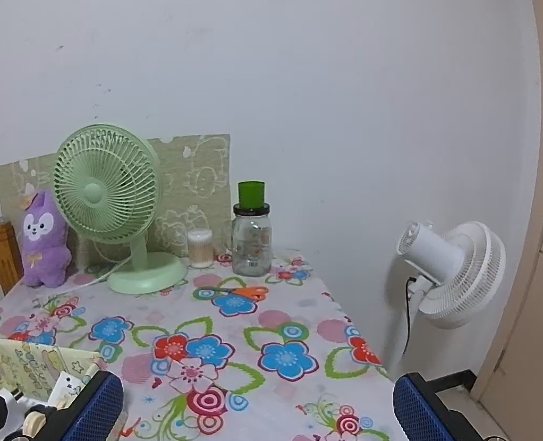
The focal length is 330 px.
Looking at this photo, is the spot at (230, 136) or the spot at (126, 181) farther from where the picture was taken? spot at (230, 136)
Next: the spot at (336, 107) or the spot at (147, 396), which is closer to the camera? spot at (147, 396)
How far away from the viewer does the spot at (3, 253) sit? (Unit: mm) 609
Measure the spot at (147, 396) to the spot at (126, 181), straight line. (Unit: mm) 328
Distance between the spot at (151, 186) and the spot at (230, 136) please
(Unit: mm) 269
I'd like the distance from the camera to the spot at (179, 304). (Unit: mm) 548
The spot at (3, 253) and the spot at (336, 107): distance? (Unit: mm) 885
